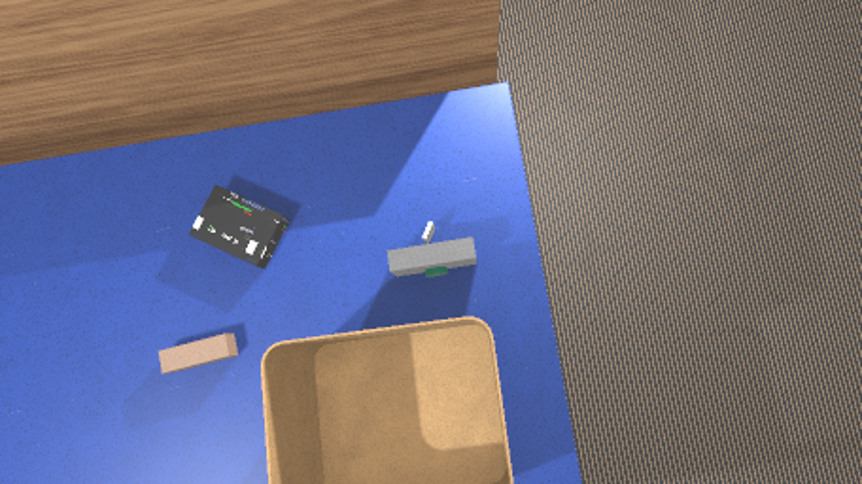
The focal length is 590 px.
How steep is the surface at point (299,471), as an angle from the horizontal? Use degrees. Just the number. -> 90
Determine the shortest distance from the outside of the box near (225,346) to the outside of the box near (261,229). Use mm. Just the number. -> 136
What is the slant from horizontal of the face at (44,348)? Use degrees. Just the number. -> 0
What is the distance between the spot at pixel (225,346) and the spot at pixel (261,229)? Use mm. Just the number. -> 227
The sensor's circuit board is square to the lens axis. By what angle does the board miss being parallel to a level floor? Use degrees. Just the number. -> 11
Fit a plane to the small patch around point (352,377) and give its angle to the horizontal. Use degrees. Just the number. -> 0
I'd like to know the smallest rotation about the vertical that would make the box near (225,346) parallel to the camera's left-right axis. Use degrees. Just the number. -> 14
